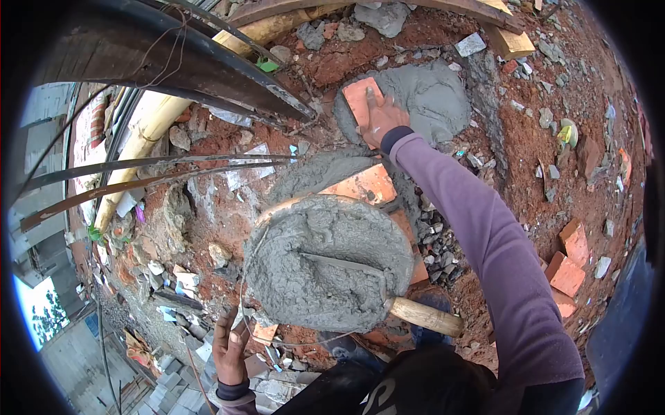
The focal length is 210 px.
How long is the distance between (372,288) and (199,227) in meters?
0.686

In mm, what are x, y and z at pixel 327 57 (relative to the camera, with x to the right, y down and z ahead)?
(-16, -316, 347)

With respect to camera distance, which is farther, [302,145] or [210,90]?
[302,145]

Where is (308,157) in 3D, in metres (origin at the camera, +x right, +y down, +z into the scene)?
(-0.070, -0.146, 0.546)

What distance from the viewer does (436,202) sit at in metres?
0.300

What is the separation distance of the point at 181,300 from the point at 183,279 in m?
0.130

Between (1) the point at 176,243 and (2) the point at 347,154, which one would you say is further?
(1) the point at 176,243

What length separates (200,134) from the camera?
1.553ft

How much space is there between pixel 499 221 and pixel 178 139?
73.0 cm

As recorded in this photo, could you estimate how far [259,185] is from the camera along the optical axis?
606 millimetres

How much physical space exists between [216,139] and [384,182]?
19.67 inches

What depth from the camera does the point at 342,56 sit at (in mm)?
341

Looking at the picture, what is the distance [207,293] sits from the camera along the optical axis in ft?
2.435

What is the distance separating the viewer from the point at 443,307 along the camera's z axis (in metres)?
0.412

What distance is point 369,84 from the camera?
411 millimetres

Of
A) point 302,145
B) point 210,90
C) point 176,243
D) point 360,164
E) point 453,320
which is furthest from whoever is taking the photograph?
point 176,243

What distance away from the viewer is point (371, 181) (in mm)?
414

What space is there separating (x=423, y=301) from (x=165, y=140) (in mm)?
789

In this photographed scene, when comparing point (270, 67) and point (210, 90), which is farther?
point (270, 67)

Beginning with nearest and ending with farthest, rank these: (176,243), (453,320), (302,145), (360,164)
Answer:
(453,320), (360,164), (302,145), (176,243)

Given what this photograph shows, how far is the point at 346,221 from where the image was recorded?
0.970ft

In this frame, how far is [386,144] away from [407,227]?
0.181m

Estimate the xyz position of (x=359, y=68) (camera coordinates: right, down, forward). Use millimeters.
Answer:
(60, -364, 445)
